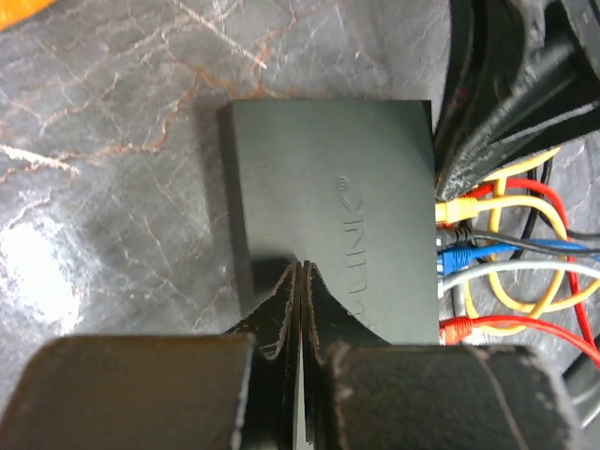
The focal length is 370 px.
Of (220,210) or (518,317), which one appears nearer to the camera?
(220,210)

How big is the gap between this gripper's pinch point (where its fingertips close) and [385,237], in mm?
47

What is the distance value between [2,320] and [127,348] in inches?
5.30

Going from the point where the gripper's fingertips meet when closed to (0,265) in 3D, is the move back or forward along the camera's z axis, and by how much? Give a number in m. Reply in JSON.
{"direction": "back", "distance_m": 0.022}

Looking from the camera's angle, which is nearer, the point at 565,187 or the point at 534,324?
the point at 534,324

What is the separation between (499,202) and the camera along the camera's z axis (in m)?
0.21

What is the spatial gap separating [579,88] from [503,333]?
189mm

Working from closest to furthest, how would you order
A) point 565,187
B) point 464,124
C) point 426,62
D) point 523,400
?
1. point 523,400
2. point 464,124
3. point 426,62
4. point 565,187

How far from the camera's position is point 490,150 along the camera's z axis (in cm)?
16.3

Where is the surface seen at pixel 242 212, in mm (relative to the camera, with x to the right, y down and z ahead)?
(-25, -5, 145)

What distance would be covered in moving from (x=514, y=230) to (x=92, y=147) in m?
0.27

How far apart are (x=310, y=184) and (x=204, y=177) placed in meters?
0.05

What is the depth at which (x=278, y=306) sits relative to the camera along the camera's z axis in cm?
10.0

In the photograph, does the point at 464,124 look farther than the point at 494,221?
No

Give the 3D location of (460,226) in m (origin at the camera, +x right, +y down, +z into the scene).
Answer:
(0.088, 0.000, 0.208)

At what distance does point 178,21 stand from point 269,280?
0.364 feet

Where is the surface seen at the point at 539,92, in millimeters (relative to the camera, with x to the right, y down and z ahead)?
(86, -49, 133)

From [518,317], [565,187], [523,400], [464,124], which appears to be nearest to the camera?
[523,400]

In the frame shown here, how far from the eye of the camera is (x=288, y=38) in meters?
0.17

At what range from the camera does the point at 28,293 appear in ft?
0.43

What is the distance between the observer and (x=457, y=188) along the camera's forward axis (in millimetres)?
184

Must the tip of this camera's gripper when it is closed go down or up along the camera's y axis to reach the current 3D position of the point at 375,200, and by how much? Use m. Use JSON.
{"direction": "up", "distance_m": 0.030}

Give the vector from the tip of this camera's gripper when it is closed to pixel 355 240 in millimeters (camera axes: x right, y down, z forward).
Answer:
(24, -12, 15)

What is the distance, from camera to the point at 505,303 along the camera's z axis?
262 mm

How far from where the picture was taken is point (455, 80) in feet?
0.49

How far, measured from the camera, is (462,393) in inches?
1.21

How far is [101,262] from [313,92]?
0.395 feet
